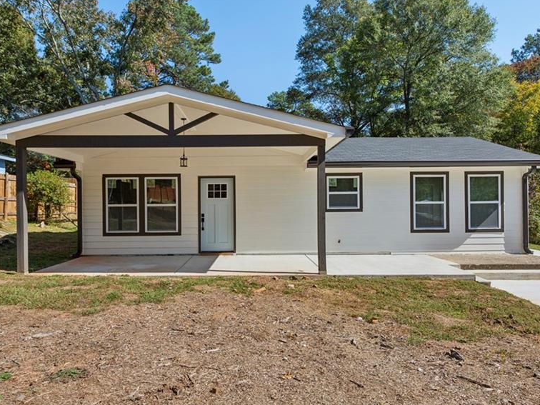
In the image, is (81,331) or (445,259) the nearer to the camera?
(81,331)

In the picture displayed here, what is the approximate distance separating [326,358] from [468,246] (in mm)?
8099

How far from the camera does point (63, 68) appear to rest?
2210 centimetres

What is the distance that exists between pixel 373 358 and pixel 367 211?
6884mm

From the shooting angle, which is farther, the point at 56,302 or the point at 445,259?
the point at 445,259

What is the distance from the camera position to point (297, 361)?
3.36m

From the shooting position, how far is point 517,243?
33.0ft

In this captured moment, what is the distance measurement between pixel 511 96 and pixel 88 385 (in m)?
28.0

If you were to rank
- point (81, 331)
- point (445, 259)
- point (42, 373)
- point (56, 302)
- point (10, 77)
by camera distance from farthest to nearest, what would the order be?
point (10, 77)
point (445, 259)
point (56, 302)
point (81, 331)
point (42, 373)

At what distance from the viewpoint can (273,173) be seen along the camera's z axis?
9.96 m

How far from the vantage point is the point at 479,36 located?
23.1m

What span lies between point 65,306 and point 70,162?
17.3 feet

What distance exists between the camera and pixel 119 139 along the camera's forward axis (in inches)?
265

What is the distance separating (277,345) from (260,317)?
0.88 meters

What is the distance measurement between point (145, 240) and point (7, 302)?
480 cm

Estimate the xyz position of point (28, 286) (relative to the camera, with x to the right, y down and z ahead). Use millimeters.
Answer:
(-3900, 1352, 5961)

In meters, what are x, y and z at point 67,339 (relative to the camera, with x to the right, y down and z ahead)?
(-2.06, 1.40, 3.76)

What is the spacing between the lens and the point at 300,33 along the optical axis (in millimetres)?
30263

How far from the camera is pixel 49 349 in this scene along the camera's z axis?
11.5 feet

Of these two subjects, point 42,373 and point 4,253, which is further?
point 4,253

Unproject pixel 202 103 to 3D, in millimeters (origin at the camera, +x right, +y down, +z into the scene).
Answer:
(-1180, -1726, 6518)

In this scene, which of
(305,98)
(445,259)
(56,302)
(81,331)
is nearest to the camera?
(81,331)

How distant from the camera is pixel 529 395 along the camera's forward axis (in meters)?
2.85
